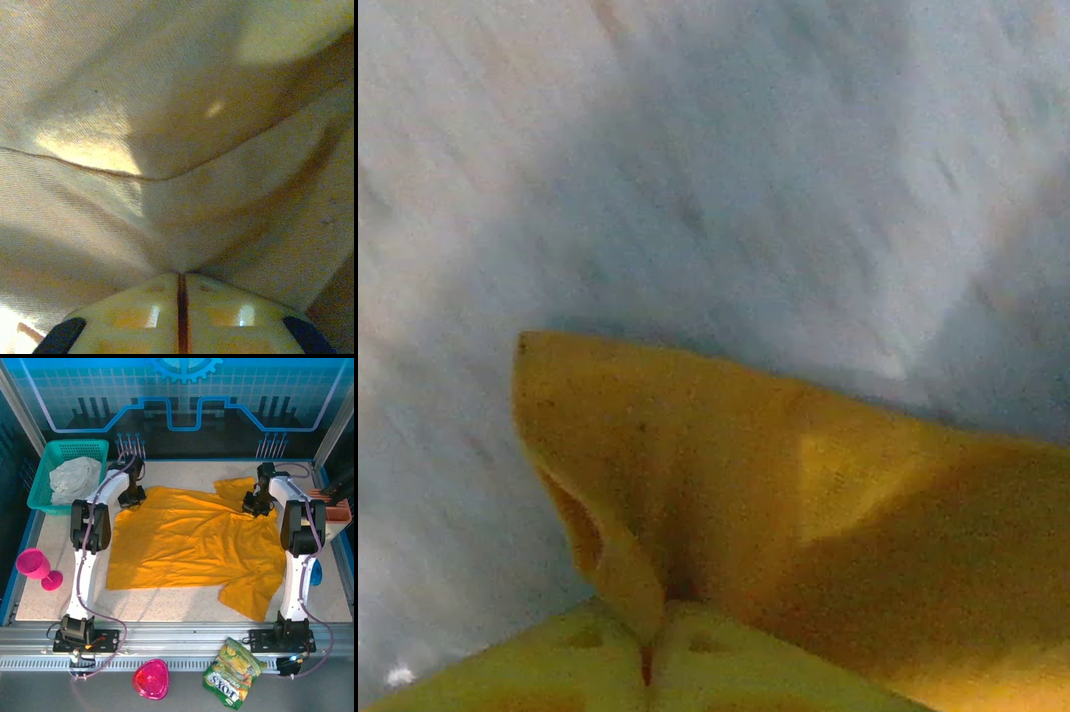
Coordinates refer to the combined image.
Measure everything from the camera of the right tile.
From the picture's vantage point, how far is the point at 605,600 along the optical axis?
0.273ft

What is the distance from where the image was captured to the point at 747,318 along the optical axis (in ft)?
0.280

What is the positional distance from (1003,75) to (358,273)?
7.1 cm

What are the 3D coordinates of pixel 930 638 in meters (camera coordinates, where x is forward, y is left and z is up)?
(0.091, -0.025, -0.032)

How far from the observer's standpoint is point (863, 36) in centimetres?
8.0

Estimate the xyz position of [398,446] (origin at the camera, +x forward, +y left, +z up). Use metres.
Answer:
(0.084, 0.036, -0.010)

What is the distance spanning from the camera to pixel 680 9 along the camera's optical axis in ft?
0.252

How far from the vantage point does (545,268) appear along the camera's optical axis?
3.21 inches

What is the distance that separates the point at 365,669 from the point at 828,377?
0.067 metres

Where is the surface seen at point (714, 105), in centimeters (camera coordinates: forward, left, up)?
(8.0, 0.0, 2.6)

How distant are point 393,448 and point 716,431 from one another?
37 mm

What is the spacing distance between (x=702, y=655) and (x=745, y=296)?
0.037 meters

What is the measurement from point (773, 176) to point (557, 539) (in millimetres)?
48

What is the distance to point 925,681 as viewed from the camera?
3.61 inches

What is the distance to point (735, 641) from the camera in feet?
0.257

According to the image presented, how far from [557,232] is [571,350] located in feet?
0.042

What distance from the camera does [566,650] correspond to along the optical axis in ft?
0.246

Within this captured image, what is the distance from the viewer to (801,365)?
0.087 m
